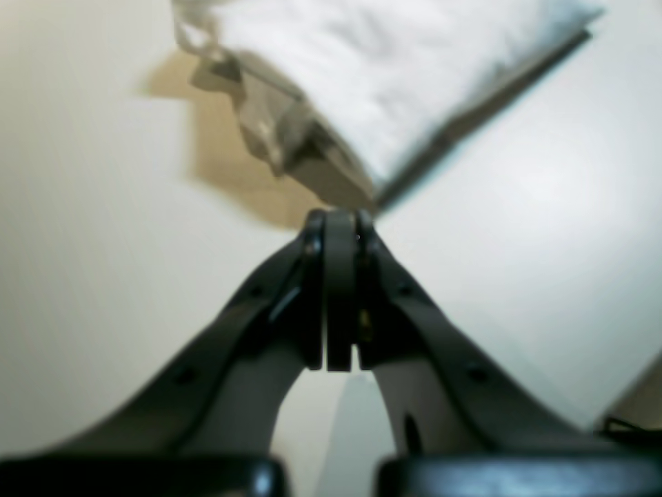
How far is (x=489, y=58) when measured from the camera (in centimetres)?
22.6

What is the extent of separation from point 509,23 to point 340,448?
26.8 cm

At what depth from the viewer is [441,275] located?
22.8cm

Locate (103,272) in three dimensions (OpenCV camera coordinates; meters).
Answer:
(-0.149, 0.016, 0.246)

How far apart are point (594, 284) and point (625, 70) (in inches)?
6.26

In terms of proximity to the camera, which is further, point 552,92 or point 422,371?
point 552,92

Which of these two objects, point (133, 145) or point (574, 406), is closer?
point (574, 406)

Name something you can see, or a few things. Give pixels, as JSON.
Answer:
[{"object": "T-shirt", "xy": [383, 76]}]

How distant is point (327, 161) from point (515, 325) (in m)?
0.151

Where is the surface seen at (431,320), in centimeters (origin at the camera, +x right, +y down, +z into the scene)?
(2.1, 1.5, 7.7)

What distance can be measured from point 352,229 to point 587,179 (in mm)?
203

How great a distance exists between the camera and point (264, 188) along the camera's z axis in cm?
24.8

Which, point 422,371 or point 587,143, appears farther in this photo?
point 587,143

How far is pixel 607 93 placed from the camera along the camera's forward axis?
0.252m

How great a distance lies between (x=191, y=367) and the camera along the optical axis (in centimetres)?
6.5

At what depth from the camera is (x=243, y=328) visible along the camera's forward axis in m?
0.075

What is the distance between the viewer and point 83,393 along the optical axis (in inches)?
8.60

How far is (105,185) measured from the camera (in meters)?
0.270
